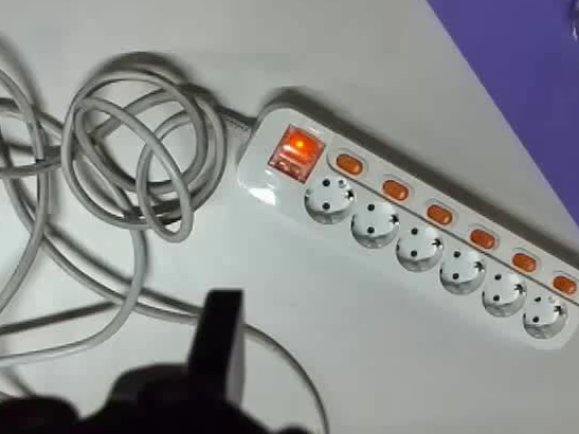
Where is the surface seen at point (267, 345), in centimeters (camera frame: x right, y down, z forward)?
(-1.9, 11.0, 66.2)

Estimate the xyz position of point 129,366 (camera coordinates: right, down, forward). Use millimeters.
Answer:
(-135, 127, 659)

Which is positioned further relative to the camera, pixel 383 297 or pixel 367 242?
pixel 383 297

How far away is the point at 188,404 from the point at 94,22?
512 mm

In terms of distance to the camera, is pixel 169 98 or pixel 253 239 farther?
pixel 253 239

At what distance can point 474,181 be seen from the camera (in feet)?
2.101

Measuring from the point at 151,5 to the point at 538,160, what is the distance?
0.332m

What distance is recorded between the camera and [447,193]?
2.100 feet

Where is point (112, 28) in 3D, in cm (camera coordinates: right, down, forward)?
(-13.0, -13.9, 58.0)

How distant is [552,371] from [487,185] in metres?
0.191

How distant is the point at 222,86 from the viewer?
600mm

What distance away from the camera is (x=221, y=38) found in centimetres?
59.0

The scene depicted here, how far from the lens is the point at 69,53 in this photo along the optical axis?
58.2 centimetres

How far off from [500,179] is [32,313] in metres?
0.400

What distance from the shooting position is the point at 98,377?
659mm

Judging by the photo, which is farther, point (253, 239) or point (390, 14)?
point (253, 239)

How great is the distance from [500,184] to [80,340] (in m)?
0.371

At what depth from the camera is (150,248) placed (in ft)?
2.078

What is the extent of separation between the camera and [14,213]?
61.2cm

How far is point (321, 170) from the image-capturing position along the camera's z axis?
1.936 ft

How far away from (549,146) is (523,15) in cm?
10.9
